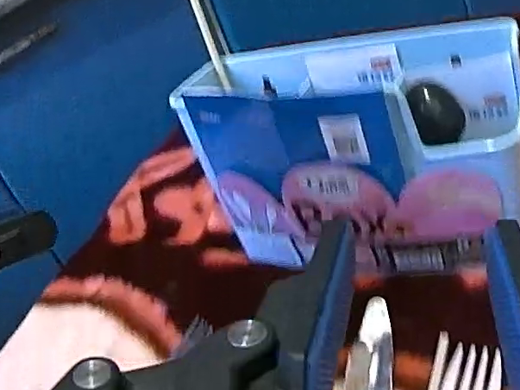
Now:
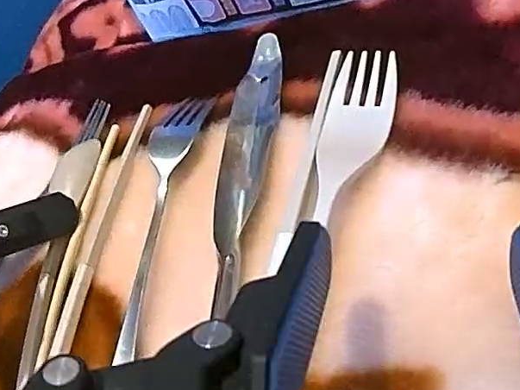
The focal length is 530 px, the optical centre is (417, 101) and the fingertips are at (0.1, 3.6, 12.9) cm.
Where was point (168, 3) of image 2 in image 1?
[273, 238]
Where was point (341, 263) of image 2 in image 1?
out of view
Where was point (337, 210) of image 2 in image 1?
out of view
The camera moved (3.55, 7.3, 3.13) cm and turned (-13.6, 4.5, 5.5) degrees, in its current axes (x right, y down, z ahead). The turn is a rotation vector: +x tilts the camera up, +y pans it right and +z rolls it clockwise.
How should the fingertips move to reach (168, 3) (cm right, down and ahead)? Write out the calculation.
In image 1: (273, 238)
Lens distortion: too large to triangulate
Depth by eye ≈ 27.1 cm
Right of the camera ≈ -14.0 cm
Down from the camera ≈ -5.5 cm
From the fingertips = (right, down, depth) - fingertips = (-14.0, -5.5, 27.1) - (0.1, 3.6, 12.9) = (-14.1, -9.1, 14.2) cm
Would the fingertips close on that exact spot? no
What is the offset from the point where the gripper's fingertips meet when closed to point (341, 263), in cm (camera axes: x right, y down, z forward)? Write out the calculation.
In image 1: out of view, so can't triangulate
Depth by eye ≈ 15.5 cm
Right of the camera ≈ -2.3 cm
Down from the camera ≈ 4.9 cm
From the fingertips = (right, down, depth) - fingertips = (-2.3, 4.9, 15.5) - (0.1, 3.6, 12.9) = (-2.4, 1.3, 2.6) cm
Would the fingertips close on that exact spot? no
